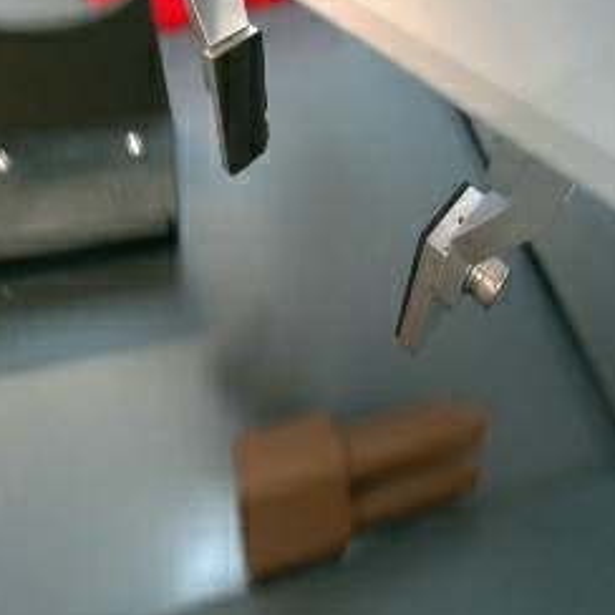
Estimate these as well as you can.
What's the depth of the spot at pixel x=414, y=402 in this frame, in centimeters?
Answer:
Roughly 19.5 centimeters.
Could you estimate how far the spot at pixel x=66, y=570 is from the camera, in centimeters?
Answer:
It's roughly 15.3 centimeters from the lens.
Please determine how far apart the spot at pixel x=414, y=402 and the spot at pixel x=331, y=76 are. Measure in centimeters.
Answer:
Roughly 20.4 centimeters in a straight line.
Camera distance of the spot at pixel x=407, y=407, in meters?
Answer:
That's 0.194 meters.
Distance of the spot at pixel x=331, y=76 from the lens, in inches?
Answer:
11.9 inches or so.
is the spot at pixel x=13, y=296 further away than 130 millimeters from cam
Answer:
Yes.
